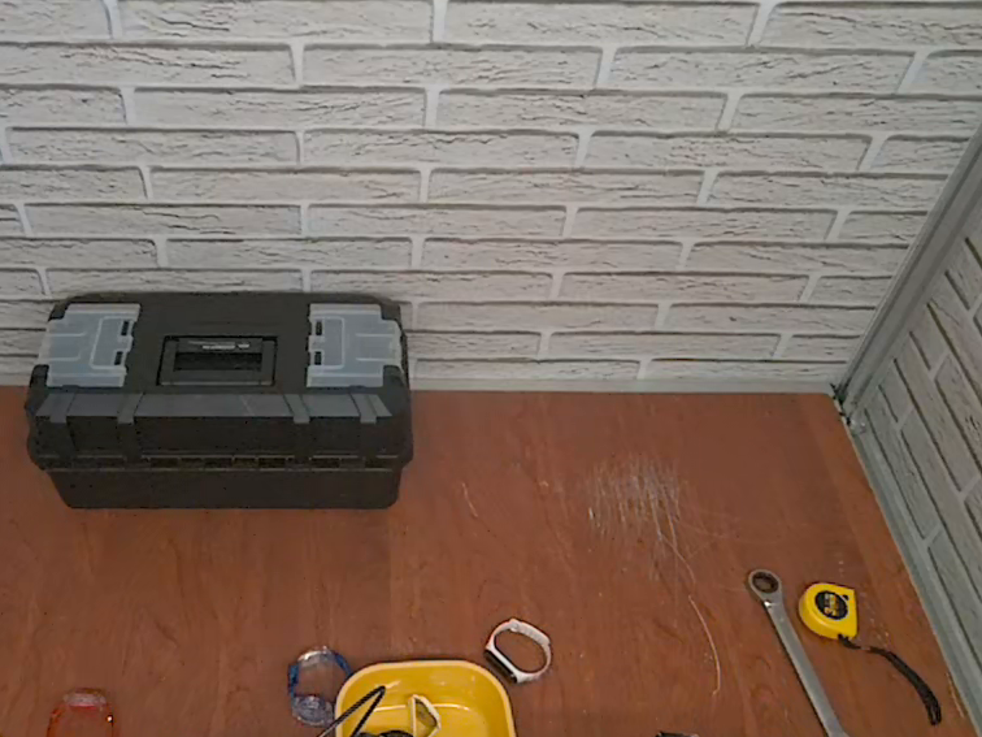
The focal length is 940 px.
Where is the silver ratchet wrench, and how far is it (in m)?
(765, 584), 1.040 m
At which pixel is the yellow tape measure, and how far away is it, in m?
(830, 610), 0.995 m
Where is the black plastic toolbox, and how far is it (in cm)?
(139, 402), 97.8 cm
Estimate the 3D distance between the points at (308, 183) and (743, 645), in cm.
68.9
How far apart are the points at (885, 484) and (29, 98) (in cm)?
111.3
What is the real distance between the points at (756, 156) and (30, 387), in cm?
82.0
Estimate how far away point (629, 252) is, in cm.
111.9
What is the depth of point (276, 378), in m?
0.990
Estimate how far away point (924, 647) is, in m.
1.000
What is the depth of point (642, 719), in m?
0.941
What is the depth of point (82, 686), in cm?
96.2
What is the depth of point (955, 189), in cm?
102.7
